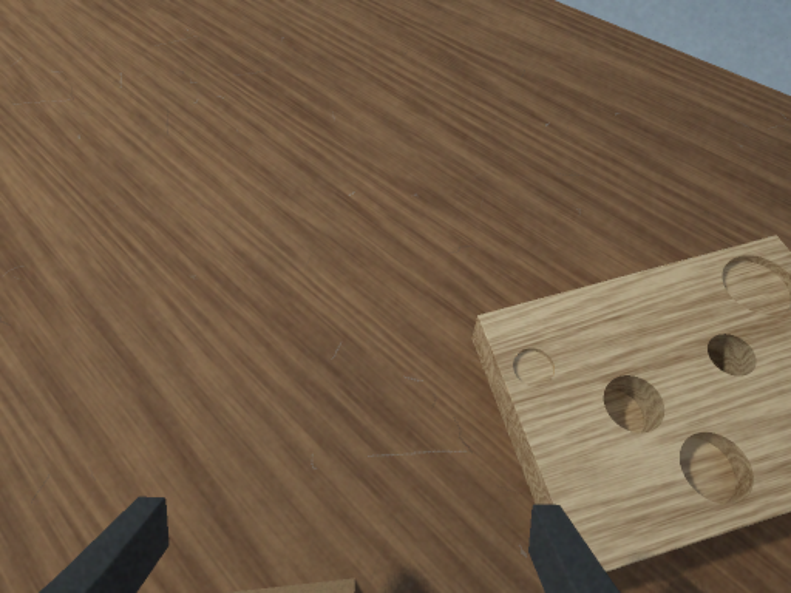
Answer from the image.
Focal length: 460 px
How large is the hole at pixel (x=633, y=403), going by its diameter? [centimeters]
2.4
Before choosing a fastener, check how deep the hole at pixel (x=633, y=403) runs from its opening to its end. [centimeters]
2.0
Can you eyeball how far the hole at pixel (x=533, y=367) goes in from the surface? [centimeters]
0.3
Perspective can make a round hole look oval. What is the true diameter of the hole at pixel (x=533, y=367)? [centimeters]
1.8
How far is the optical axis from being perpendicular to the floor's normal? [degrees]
61
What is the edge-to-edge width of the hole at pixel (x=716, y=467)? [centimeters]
2.7
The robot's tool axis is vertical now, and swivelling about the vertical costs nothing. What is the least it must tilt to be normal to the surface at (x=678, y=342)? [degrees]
0
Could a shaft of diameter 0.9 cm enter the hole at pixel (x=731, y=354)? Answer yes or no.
Yes.
